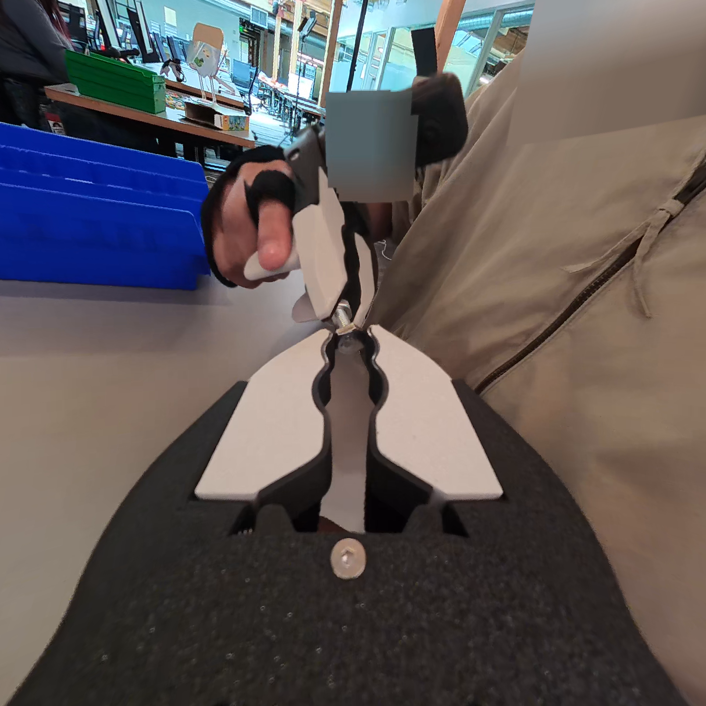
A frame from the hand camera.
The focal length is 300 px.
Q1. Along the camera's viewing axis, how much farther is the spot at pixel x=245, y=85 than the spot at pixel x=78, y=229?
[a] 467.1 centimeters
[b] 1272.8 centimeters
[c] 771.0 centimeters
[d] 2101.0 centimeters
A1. a

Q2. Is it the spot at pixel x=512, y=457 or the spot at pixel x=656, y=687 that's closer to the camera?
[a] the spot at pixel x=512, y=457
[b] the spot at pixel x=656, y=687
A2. b

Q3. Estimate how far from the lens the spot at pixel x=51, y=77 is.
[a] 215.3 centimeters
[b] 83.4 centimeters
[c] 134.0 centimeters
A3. c

